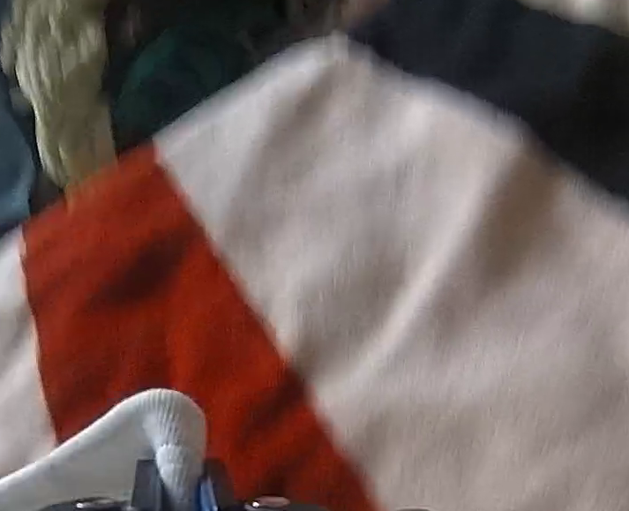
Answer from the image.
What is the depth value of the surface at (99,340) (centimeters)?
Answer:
27.7 cm
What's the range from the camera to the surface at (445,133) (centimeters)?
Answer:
27.8 cm
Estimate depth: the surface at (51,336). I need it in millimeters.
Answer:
294 mm
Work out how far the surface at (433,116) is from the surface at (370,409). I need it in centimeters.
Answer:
15.0 cm
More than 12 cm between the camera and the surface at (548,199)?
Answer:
Yep
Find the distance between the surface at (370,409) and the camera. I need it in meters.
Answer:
0.193 m
